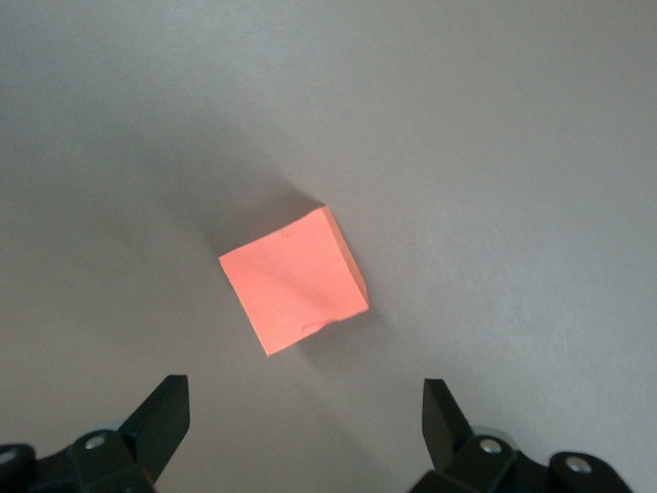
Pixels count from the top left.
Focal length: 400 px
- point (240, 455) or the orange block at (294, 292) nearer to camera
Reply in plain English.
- The orange block at (294, 292) is closest.
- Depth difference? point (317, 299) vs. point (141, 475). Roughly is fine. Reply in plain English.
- Around 12 centimeters deeper.
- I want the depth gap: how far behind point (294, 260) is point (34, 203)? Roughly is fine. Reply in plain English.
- Around 7 centimeters deeper.
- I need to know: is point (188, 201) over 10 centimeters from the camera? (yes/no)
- Yes.
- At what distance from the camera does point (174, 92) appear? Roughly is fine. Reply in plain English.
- Roughly 26 centimeters.
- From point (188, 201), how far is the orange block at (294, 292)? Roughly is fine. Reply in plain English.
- That's roughly 11 centimeters.
